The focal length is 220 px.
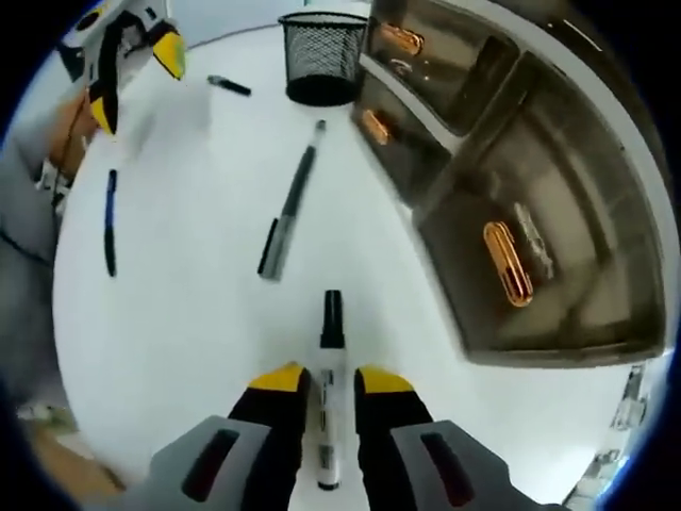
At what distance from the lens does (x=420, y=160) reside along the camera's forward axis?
0.112m

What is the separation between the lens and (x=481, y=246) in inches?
3.54

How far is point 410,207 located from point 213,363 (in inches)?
6.40

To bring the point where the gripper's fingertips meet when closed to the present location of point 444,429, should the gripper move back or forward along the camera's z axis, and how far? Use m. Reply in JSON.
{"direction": "back", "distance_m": 0.077}

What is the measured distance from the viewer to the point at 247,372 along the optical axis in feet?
0.387

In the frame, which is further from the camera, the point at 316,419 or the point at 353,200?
the point at 353,200

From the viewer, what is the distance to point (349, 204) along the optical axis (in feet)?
0.510

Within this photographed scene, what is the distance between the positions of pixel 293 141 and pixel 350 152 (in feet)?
0.166

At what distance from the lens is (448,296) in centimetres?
12.8

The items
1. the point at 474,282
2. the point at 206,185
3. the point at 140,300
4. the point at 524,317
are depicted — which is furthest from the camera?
the point at 206,185

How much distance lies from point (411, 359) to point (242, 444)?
0.112 meters

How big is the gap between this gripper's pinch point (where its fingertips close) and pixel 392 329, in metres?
0.029

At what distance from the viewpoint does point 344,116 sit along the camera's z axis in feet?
0.612

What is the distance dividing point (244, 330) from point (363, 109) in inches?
7.09

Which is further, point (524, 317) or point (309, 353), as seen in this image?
point (309, 353)

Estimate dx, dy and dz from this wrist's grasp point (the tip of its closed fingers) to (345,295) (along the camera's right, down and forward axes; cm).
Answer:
(-0.4, -3.6, 0.9)

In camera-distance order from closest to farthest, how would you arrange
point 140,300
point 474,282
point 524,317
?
point 524,317 < point 474,282 < point 140,300

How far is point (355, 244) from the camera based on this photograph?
14.7 centimetres

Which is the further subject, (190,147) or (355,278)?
(190,147)

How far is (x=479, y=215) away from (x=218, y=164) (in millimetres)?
189

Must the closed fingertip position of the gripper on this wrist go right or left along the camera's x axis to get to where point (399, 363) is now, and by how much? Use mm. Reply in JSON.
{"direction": "right", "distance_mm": 29}

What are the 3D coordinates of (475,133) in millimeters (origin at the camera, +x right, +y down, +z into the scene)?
(59, -54, 69)

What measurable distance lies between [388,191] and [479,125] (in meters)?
0.099

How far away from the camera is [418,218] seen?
13.5 centimetres

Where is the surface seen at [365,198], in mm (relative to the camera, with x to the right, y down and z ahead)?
(23, -48, 159)

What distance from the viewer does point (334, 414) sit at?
10.8 centimetres

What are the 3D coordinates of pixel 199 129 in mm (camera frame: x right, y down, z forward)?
(-139, -139, 172)
